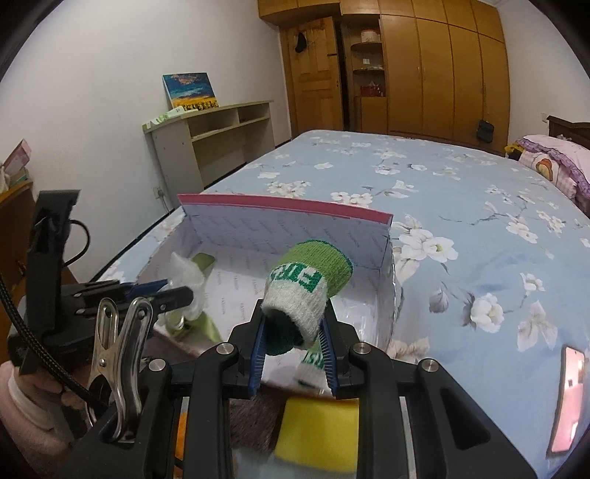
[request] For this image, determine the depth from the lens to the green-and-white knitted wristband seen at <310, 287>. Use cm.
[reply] 9.9 cm
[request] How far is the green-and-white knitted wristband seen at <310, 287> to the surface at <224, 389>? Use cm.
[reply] 5.6 cm
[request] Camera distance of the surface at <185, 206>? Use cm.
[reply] 29.2 cm
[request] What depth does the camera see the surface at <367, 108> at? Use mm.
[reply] 2325 mm
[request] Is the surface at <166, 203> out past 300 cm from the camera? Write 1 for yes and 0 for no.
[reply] 0
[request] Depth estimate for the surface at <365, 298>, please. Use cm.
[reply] 23.6 cm
